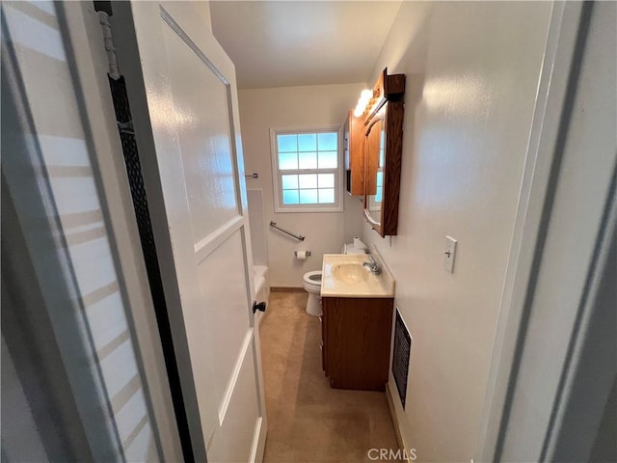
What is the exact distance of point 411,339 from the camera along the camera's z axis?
129 centimetres

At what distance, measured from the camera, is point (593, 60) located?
310mm

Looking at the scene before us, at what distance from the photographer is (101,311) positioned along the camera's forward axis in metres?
0.40

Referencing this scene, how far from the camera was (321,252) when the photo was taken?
10.5ft

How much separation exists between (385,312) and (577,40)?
1.53 metres

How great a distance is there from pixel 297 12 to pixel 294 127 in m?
1.40

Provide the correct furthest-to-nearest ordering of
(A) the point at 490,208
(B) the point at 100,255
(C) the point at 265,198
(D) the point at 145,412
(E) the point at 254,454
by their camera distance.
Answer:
(C) the point at 265,198, (E) the point at 254,454, (A) the point at 490,208, (D) the point at 145,412, (B) the point at 100,255

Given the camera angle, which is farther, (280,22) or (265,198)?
(265,198)

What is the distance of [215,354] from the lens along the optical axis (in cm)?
79

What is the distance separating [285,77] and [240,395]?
2695 millimetres

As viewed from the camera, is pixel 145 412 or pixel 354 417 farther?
pixel 354 417

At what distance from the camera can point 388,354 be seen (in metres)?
1.71

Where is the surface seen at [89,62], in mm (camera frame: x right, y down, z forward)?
(-339, -261, 381)

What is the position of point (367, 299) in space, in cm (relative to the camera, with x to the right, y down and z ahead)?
(39, 45, 163)

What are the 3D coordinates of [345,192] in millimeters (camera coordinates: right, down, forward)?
(450, -473, 2986)

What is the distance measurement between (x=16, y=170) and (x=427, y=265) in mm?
1199

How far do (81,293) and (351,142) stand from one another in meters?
2.21

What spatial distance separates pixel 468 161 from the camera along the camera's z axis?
2.52 feet

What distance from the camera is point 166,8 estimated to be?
0.52m

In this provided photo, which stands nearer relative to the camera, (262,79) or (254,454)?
(254,454)

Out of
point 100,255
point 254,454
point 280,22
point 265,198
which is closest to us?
point 100,255

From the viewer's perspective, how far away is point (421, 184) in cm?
114

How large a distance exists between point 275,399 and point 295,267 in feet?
5.49
